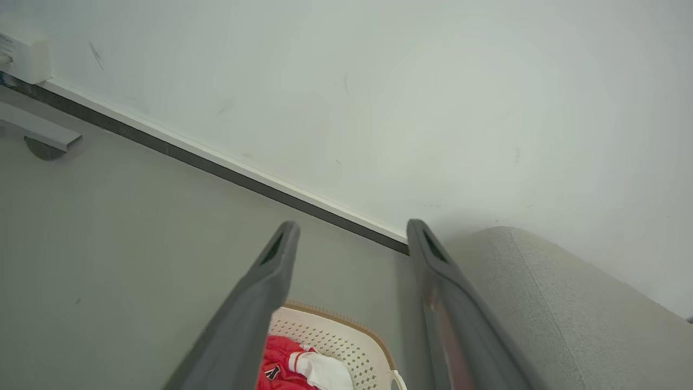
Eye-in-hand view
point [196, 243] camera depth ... 57 cm
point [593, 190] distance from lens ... 68 cm
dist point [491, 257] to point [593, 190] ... 39 cm
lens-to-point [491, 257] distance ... 57 cm
